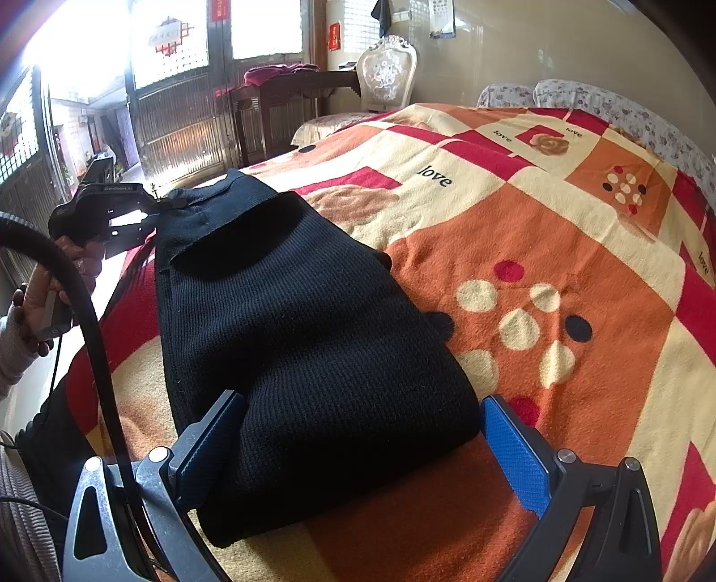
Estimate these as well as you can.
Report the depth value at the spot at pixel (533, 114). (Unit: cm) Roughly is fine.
about 56 centimetres
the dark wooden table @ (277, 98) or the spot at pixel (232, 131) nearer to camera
the dark wooden table @ (277, 98)
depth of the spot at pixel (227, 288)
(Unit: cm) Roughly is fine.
about 14 centimetres
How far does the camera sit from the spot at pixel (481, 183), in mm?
about 279 millimetres
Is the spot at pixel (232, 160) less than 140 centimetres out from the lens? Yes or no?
no
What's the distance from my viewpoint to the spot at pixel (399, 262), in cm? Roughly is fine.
about 21 centimetres
